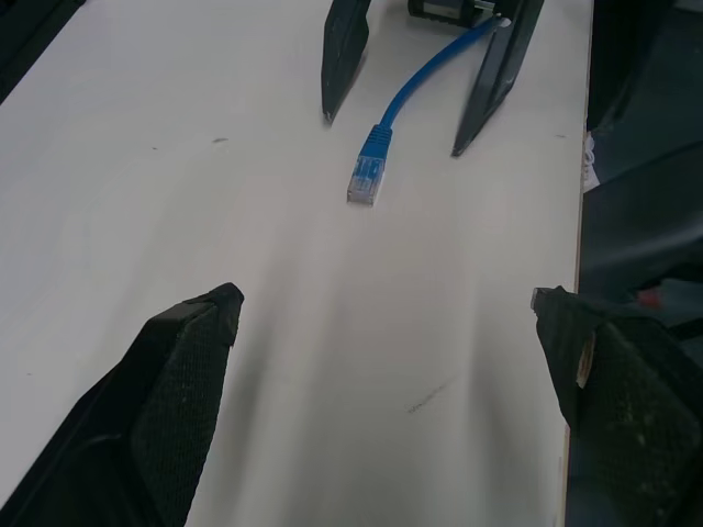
From the lens, the plug at 368,176 is about 7 inches away.
Straight-line distance, pixel 296,244 to pixel 246,361: 2 inches.
When pixel 462,320 and pixel 347,156 are compared by camera distance, the farther is pixel 347,156.
Between pixel 296,244 and pixel 277,369, the one lying at greater depth is pixel 296,244.
Of pixel 602,318 and pixel 455,198, the more distant from the viewpoint is pixel 455,198.
Taking depth into account, pixel 602,318 and the plug at 368,176 are 5 inches apart.
